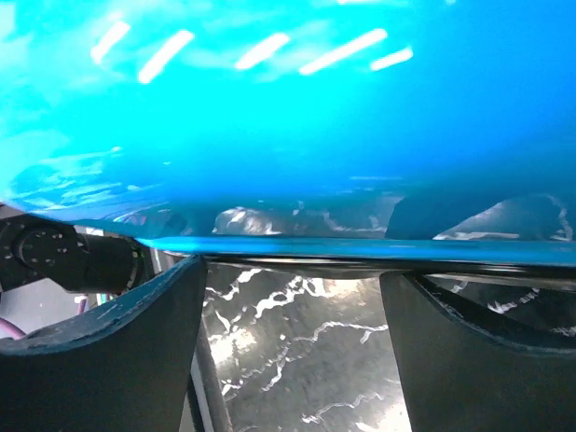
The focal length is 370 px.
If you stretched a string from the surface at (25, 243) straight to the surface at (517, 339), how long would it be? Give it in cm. Just about 35.8 cm.
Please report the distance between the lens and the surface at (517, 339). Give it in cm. It's roughly 6.8 cm from the lens.
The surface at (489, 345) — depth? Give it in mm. The camera is 64 mm from the surface at (489, 345).
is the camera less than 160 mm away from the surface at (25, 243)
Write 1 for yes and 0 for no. 0
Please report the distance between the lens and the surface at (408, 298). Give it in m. It's roughly 0.109 m from the lens.
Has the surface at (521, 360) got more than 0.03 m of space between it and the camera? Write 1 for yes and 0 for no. 1
